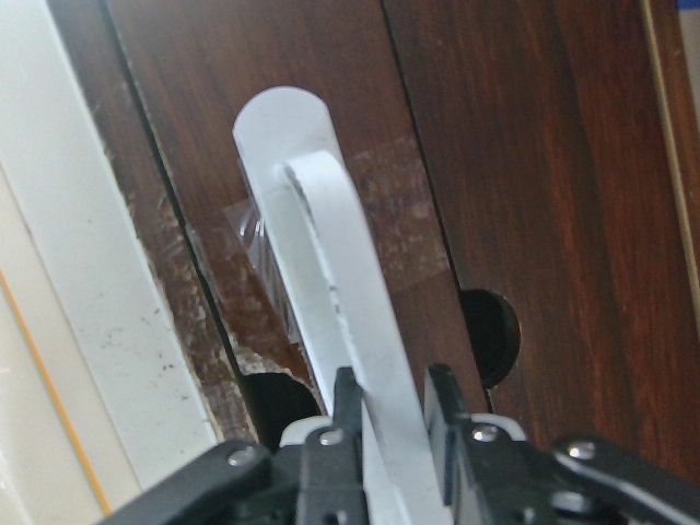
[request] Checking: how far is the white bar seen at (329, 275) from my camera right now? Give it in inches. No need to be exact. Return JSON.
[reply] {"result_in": 5}
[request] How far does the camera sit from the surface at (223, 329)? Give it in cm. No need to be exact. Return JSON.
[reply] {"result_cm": 16}
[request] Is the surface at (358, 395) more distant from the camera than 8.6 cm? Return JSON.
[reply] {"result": true}
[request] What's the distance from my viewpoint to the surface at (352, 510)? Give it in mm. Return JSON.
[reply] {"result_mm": 79}
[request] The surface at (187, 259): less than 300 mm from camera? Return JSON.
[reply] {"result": true}
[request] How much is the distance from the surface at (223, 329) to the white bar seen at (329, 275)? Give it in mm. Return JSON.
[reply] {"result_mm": 46}
